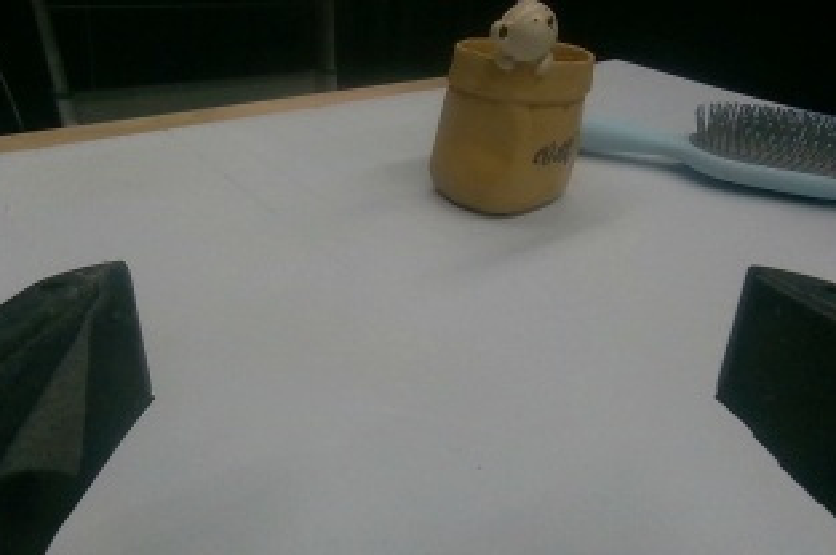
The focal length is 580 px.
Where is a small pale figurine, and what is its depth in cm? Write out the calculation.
Position in the image: (524, 30)
Endpoints: (492, 37), (556, 37)
Apparent size = 556 - 492 = 64 px
Physical size ≈ 2.9 cm
Depth = focal length · physical size / apparent size = 580 · 2.9 / 64 = 26.3 cm
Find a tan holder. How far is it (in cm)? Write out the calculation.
Position in the image: (506, 142)
Endpoints: (491, 211), (523, 65)
Apparent size = √((523 - 491)² + (211 - 65)²) = 149 px
Physical size ≈ 7.2 cm
Depth = focal length · physical size / apparent size = 580 · 7.2 / 149 = 28.0 cm
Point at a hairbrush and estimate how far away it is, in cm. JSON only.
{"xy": [786, 150], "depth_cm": 35.7}
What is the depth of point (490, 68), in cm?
27.5
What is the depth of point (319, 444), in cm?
17.5
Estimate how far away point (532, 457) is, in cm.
17.6
